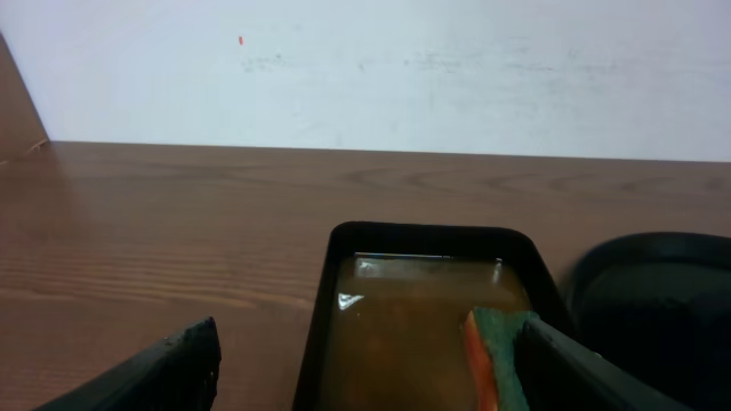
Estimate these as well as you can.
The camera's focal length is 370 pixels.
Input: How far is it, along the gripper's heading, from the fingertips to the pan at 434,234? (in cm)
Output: 23.6 cm.
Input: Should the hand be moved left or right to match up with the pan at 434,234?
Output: Right.
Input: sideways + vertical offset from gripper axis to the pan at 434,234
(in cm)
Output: Right 6.5 cm / down 10.8 cm.
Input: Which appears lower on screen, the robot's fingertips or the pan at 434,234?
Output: The robot's fingertips.
